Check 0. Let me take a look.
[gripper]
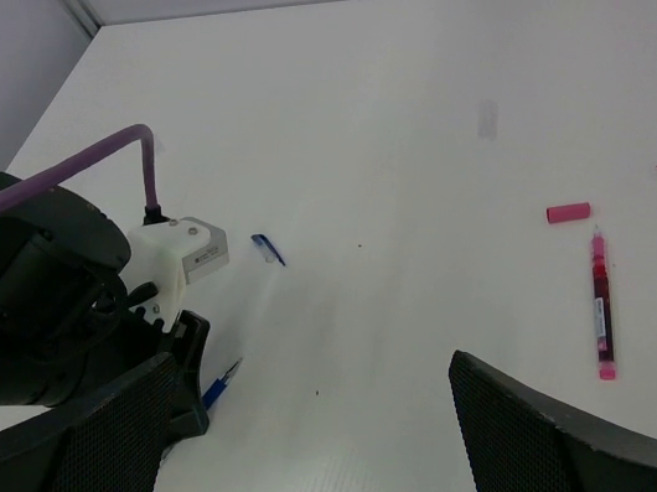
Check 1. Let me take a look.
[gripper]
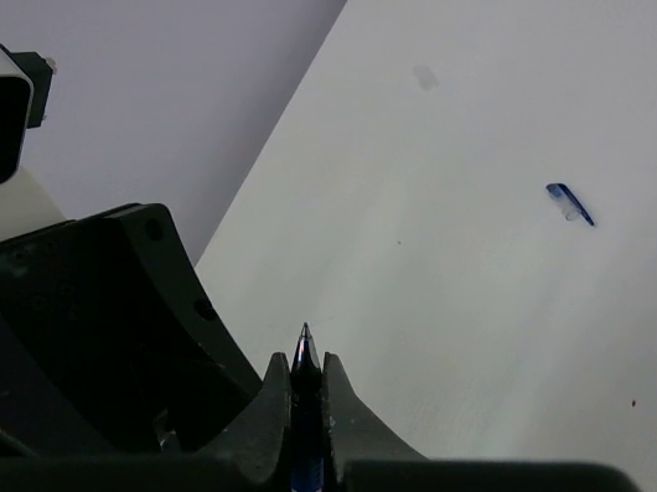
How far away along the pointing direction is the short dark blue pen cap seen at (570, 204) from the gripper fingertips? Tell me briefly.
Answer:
Something like 20.1 centimeters.
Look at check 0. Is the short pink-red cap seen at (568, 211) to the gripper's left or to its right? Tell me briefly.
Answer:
It's right for the short pink-red cap seen at (568, 211).
